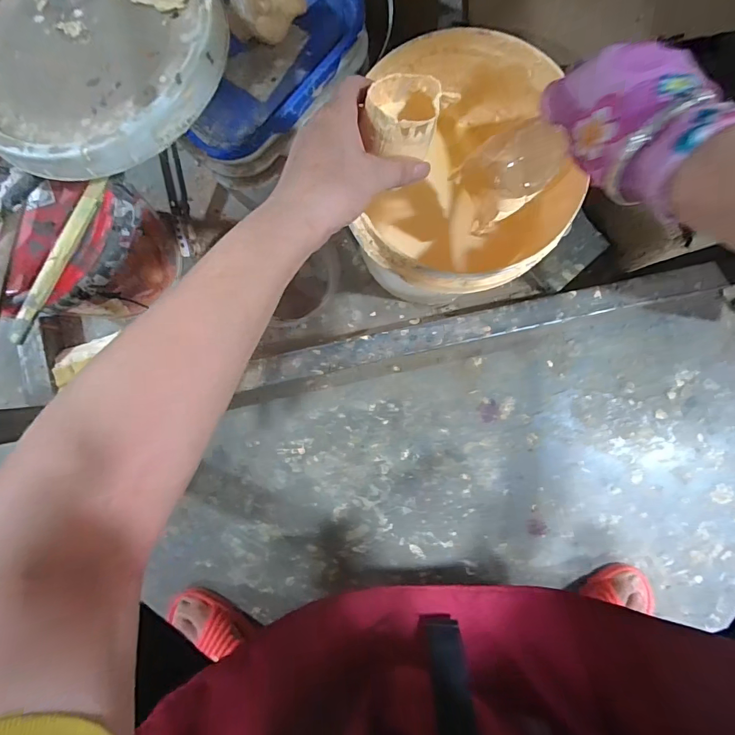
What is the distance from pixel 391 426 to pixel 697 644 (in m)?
0.366

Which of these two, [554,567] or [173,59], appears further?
[554,567]

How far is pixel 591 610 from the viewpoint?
0.372m

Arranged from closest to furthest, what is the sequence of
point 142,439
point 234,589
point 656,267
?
1. point 142,439
2. point 656,267
3. point 234,589

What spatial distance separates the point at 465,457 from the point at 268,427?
28.0cm

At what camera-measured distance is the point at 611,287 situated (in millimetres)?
540

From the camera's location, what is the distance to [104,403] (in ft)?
0.562

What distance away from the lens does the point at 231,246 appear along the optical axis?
220 millimetres

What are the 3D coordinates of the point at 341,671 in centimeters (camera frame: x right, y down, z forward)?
(-2.3, 26.8, 35.6)

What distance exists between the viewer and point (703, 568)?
572 mm

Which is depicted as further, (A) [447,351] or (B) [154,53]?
(A) [447,351]

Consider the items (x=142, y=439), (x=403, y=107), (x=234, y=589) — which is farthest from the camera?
(x=234, y=589)

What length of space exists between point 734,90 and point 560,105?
1.113 ft

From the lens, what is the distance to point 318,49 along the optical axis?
1.207 ft

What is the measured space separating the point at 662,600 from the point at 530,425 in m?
0.300

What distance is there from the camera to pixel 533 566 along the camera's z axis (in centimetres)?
55.3

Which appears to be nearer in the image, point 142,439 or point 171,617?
point 142,439

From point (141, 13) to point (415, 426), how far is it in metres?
0.507

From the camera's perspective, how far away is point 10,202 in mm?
340

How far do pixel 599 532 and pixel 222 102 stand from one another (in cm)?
68.5

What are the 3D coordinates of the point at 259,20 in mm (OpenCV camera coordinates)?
(-88, -284, 331)

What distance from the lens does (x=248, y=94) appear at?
369 millimetres

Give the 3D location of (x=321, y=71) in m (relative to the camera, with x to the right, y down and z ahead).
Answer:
(-0.041, -0.266, 0.364)
